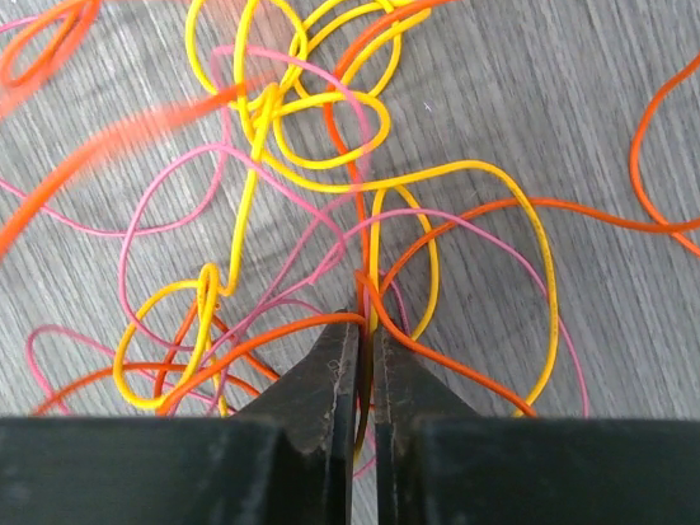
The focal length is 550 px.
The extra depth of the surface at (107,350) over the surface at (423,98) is 2.2 centimetres.
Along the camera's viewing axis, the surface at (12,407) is 17.1 centimetres out.
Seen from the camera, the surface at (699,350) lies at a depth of 14.6 centimetres.
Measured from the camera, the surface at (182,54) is 14.7 centimetres away.
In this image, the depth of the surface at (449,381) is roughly 15.5 centimetres.
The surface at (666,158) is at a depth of 13.8 centimetres.
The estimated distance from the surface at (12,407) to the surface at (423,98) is 15.2 centimetres.
